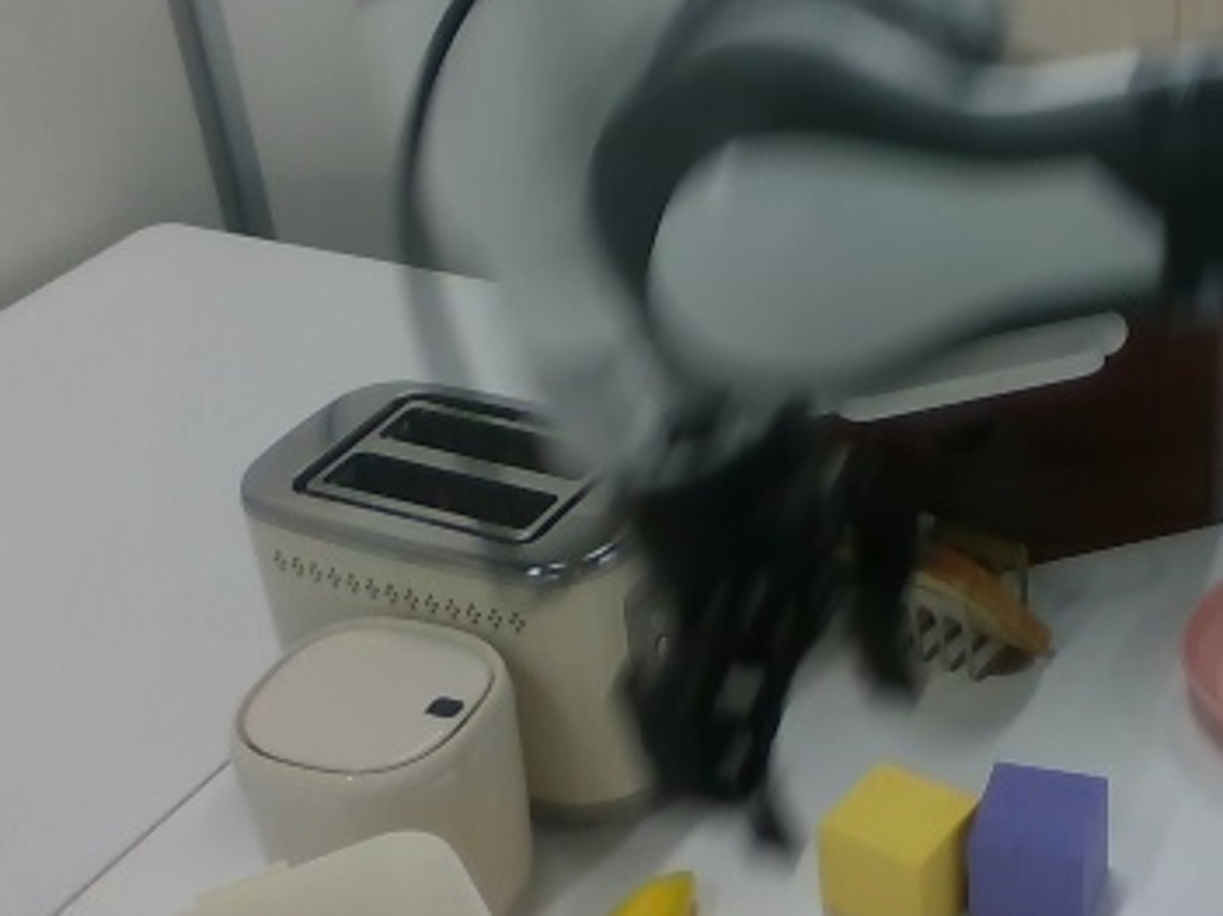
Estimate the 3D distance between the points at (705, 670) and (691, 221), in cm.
23.6
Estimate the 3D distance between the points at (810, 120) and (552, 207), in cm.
12.9
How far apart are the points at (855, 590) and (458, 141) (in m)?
0.23
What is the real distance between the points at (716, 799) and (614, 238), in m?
0.24
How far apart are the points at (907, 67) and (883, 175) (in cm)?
3.4
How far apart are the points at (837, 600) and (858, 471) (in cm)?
4.8
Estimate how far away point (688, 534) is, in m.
0.68
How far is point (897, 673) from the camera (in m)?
0.80
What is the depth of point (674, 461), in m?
0.65
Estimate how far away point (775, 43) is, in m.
0.52
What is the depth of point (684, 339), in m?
0.53
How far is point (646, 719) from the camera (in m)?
0.69
